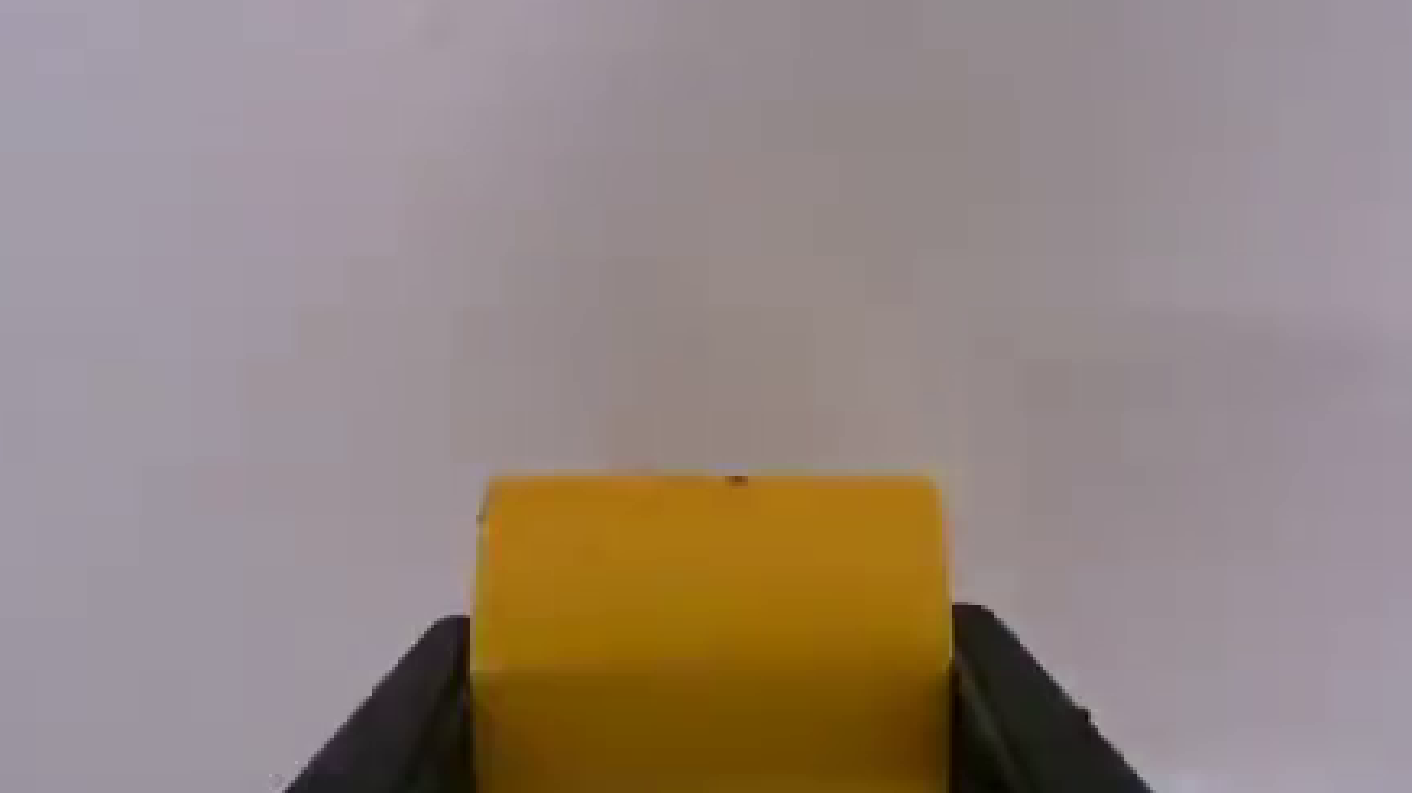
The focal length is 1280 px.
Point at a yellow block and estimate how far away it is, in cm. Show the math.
Location: (714, 658)
Opposite edges: (470, 666), (946, 674)
Apparent size = sqrt((946 - 470)^2 + (674 - 666)^2) = 476 px
Physical size: about 3.1 cm
Depth = focal length * physical size / apparent size = 1280 * 3.1 / 476 = 8.3 cm
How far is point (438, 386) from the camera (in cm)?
14.4
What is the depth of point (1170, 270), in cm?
13.7
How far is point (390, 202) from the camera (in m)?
0.138
